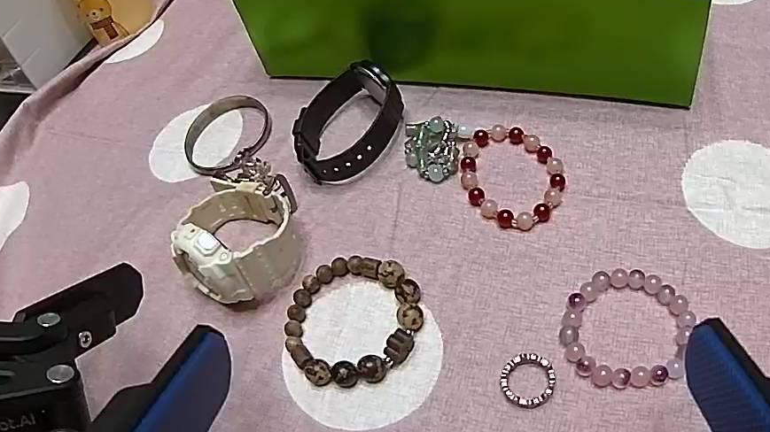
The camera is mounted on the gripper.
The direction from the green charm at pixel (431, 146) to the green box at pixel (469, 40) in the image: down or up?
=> Up
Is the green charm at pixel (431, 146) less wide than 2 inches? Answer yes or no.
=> Yes
